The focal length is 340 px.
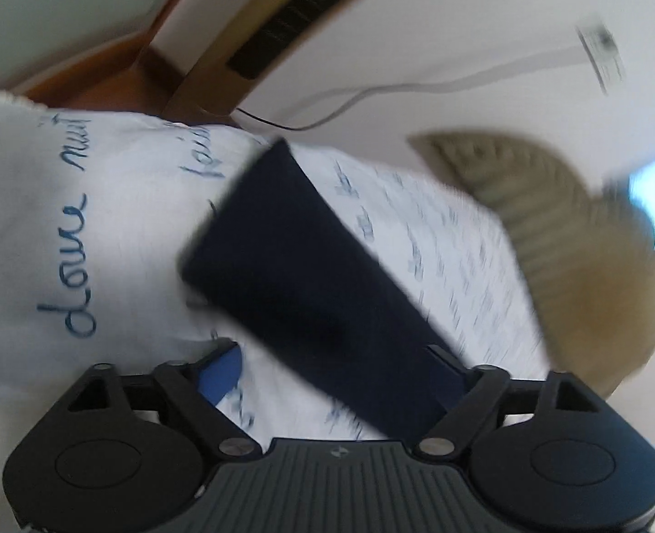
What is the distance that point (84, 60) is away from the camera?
1.705 feet

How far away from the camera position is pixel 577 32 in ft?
1.568

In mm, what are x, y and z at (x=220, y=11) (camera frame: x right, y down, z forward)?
(-266, -617, 629)

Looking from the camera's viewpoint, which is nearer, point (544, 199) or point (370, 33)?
point (370, 33)

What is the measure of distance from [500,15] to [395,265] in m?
0.658

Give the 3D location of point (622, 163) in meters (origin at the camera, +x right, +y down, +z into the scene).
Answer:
(0.849, -0.301, 0.675)

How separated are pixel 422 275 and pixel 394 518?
29.4 centimetres

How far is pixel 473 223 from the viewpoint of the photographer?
548 millimetres

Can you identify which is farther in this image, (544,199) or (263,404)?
(544,199)

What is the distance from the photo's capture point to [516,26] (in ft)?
1.706

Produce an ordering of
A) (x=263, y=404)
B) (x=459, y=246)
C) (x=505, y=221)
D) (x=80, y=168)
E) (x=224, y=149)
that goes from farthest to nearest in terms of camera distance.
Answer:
1. (x=505, y=221)
2. (x=459, y=246)
3. (x=224, y=149)
4. (x=263, y=404)
5. (x=80, y=168)

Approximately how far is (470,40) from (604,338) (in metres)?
1.356

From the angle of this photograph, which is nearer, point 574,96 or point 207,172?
point 207,172

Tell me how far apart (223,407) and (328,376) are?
69mm

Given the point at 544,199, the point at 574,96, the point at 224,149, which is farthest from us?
the point at 544,199

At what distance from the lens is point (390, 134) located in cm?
80.6

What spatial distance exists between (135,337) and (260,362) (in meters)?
0.063

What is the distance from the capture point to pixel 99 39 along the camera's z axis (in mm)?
520

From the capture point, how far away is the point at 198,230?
0.150 meters

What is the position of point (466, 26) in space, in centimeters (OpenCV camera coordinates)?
(29.1, -51.2, 55.1)

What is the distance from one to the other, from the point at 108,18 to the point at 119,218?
765 mm

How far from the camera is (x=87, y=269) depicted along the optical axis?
0.103 meters

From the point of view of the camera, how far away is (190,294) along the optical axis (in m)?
0.140
